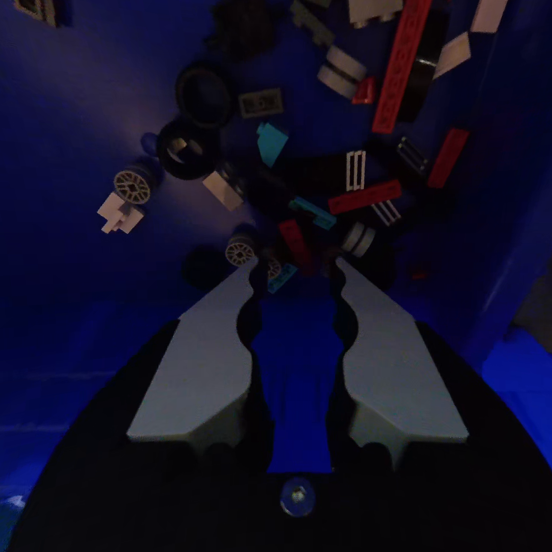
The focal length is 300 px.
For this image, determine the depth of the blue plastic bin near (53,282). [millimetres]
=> ~188 millimetres
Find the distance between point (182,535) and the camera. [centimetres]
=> ~4.5 centimetres
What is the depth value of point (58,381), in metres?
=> ~0.160 metres
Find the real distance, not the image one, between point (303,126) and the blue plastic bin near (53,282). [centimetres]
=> ~16.8 centimetres
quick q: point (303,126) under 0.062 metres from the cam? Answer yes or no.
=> no
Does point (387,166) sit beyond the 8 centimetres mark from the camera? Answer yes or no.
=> yes
